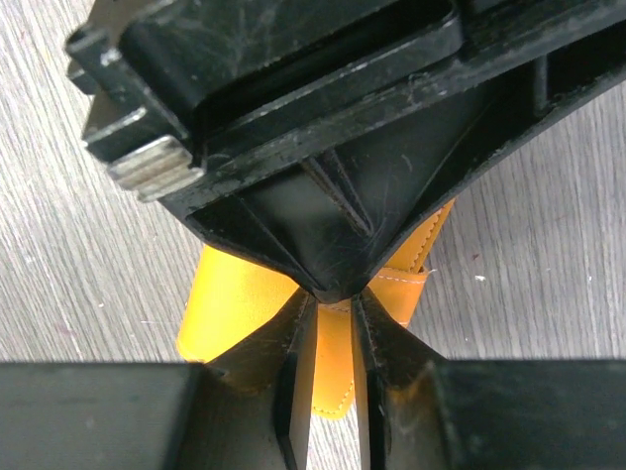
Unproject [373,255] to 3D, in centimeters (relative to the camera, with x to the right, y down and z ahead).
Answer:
(1.7, 0.5, 11.5)

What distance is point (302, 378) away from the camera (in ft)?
0.321

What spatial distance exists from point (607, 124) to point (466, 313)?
8.5 centimetres

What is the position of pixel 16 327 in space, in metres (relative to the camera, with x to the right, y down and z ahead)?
(-0.130, 0.041, 0.195)

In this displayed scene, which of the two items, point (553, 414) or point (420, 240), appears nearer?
point (553, 414)

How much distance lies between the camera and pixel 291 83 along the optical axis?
55mm

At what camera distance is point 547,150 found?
0.147 metres

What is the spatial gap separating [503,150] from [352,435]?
0.500ft

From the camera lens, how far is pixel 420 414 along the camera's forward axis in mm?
40

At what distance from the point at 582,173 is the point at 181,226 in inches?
5.99

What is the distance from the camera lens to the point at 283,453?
69 millimetres

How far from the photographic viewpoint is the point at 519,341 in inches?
6.55

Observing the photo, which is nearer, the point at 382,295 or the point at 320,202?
the point at 320,202

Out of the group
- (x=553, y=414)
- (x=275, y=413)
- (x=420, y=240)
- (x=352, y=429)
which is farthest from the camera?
(x=352, y=429)

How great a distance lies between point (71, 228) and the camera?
179 millimetres

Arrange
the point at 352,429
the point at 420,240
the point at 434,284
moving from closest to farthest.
1. the point at 420,240
2. the point at 434,284
3. the point at 352,429

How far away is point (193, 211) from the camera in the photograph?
6.9 centimetres

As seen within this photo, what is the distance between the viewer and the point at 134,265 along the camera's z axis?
180 mm

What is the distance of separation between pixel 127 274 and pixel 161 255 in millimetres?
18

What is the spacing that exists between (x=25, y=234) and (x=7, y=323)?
44 mm

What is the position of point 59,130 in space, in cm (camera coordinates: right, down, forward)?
(-9.6, -4.0, 16.9)

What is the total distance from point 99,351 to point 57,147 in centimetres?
8.8

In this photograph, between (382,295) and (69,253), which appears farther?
(69,253)
